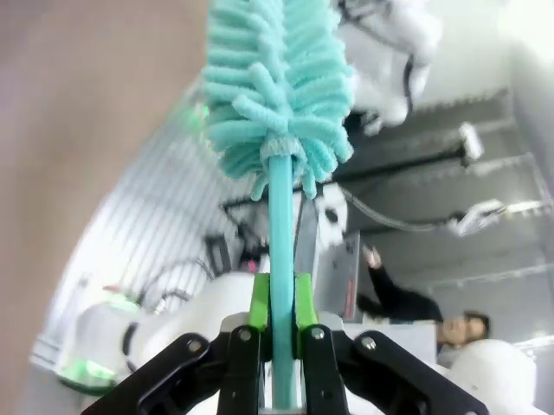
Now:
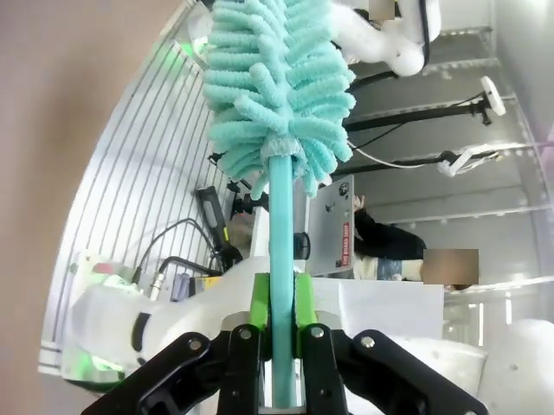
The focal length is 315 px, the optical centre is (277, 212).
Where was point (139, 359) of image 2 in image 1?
[128, 362]
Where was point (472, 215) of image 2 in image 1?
[488, 276]
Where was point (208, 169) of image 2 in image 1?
[219, 218]
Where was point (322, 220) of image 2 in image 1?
[329, 277]
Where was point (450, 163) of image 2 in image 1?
[458, 221]
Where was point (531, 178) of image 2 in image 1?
[548, 235]
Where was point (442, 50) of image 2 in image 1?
[460, 114]
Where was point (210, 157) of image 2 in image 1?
[221, 206]
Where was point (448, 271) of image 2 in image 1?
[459, 330]
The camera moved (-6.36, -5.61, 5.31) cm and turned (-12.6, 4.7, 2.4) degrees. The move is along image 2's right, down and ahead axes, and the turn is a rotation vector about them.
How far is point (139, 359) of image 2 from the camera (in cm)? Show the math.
Same point in image 1: (128, 362)
Lens distortion: too large to triangulate
Estimated depth ≈ 39.1 cm
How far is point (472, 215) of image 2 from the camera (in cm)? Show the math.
Same point in image 1: (488, 276)
Lens distortion: too large to triangulate
Estimated depth ≈ 243.5 cm
